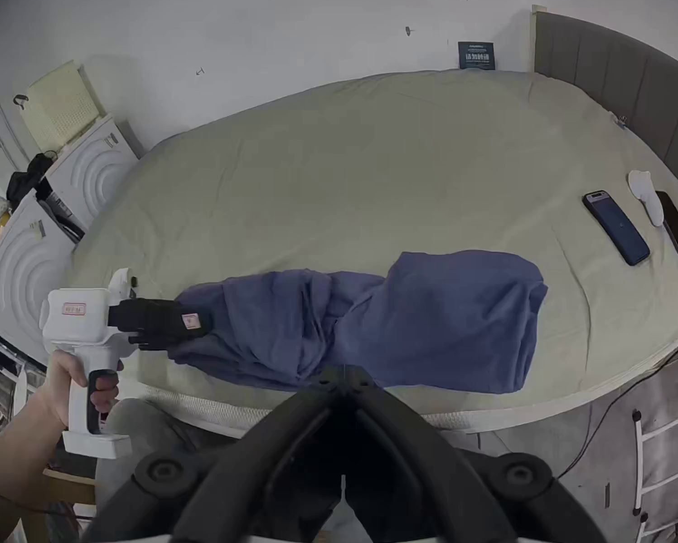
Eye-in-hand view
depth of the spot at (208, 297)
A rough figure will do.
Maybe 299 mm.

Seen from the camera, which is farther off, the spot at (514, 356) or the spot at (263, 60)?
The spot at (263, 60) is deeper.

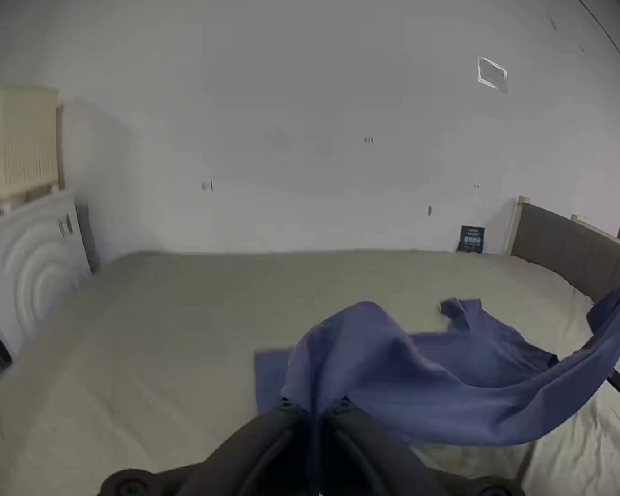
depth of the spot at (533, 250)
A rough figure will do.
Maybe 981 mm.

Seen from the camera, which is farther off, the spot at (276, 206) or the spot at (350, 279)?
The spot at (276, 206) is deeper.

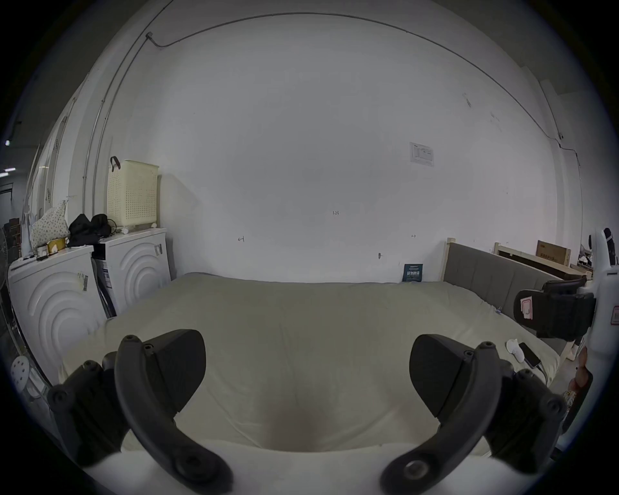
depth of the spot at (337, 126)
A rough figure will do.
Maybe 1079 mm.

Seen from the camera, which is farther off, the spot at (305, 182) or the spot at (228, 394)?
The spot at (305, 182) is deeper.

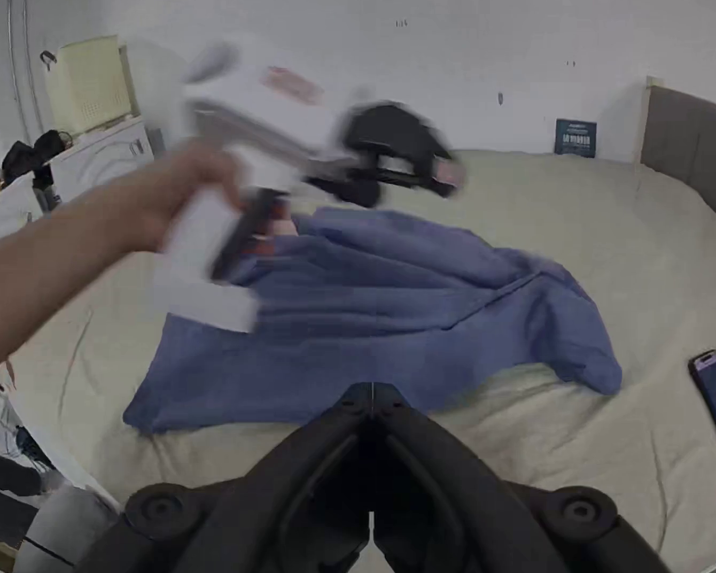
depth of the spot at (508, 114)
A rough figure will do.
Maybe 882 mm.

Seen from the camera, which is farther off, the spot at (567, 107) or the spot at (544, 254)?
The spot at (567, 107) is deeper.

